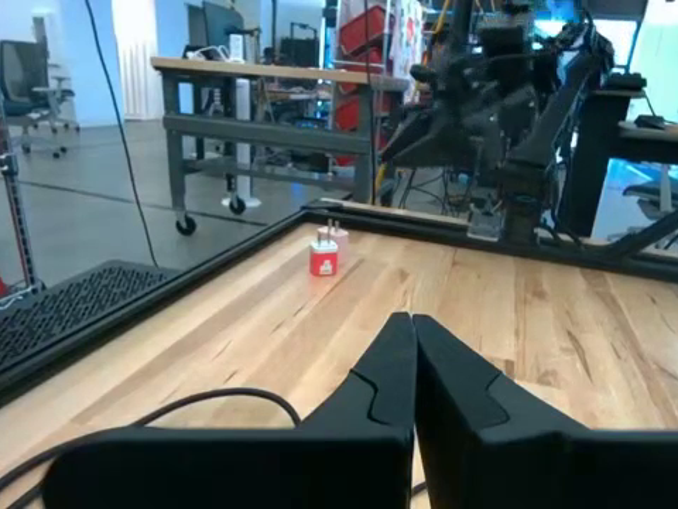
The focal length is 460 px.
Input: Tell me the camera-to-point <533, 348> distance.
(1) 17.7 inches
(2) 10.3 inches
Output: 1
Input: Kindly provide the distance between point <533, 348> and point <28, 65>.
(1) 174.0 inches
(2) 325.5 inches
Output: 1
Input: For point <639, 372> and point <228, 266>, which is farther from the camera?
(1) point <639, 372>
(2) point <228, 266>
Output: 2
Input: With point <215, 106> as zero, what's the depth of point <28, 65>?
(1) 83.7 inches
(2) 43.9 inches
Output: 2
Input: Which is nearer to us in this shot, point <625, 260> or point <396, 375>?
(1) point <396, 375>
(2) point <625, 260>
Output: 1
